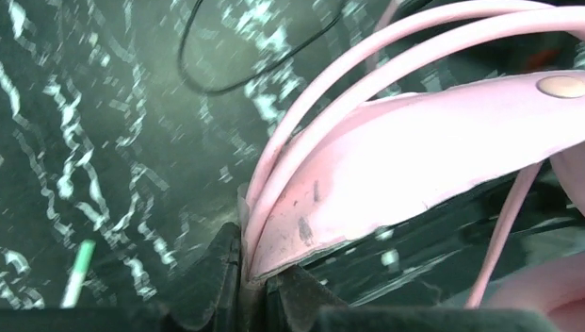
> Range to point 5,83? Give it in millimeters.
364
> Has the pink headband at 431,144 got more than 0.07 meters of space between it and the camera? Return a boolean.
True
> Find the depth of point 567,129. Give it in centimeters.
10.1
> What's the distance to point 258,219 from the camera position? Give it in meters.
0.110
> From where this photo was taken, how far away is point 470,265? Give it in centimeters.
52.7
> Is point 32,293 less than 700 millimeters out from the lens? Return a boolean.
True
